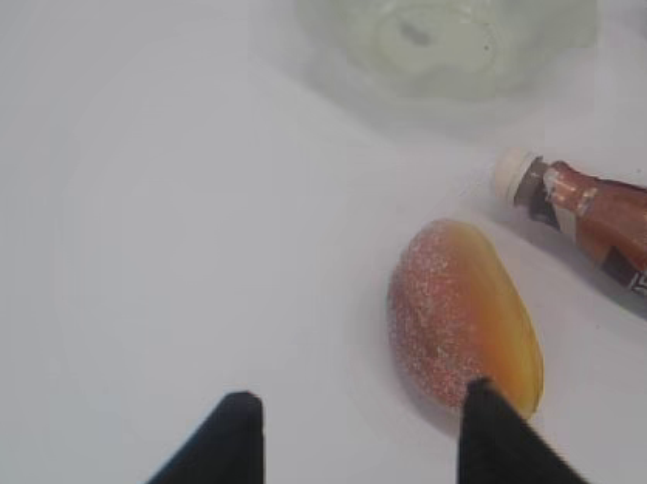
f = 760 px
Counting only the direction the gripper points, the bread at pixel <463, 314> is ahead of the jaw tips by 213mm.
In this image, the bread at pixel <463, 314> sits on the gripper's right.
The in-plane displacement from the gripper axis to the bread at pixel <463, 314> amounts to 50mm right and 82mm down.
